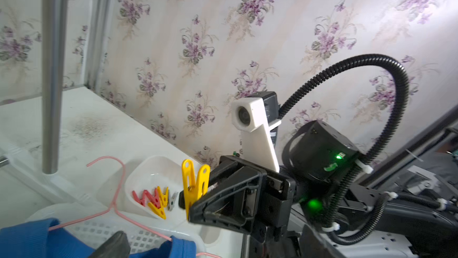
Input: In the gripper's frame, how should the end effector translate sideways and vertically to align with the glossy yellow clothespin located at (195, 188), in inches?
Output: left 0.7, down 0.9
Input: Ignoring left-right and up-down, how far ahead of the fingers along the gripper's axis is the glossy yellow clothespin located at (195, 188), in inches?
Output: 2.5
